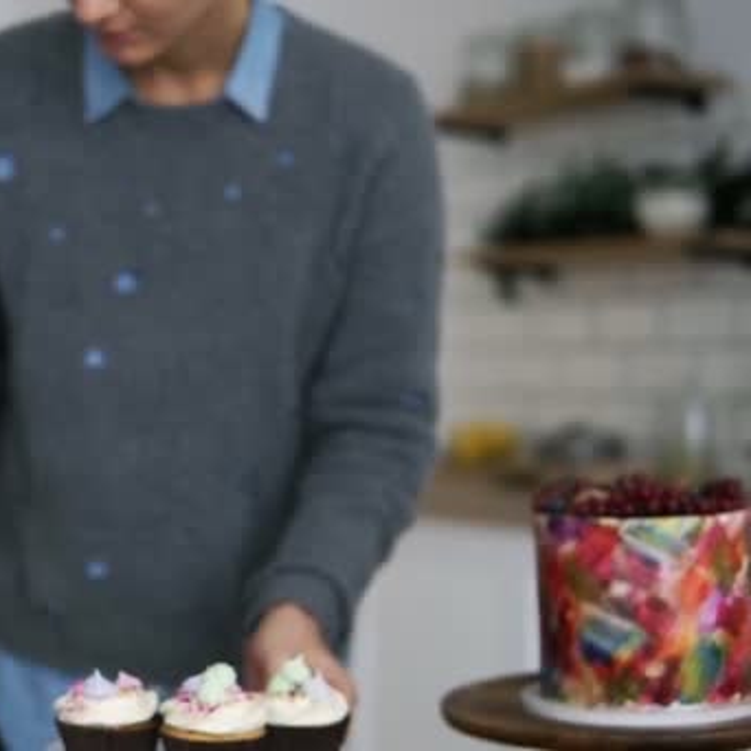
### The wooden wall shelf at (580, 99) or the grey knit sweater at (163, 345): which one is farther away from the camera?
wooden wall shelf

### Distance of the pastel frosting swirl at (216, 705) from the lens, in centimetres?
166.0

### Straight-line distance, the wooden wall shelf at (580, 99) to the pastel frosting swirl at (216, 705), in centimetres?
285.7

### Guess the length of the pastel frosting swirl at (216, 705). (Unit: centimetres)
6.3

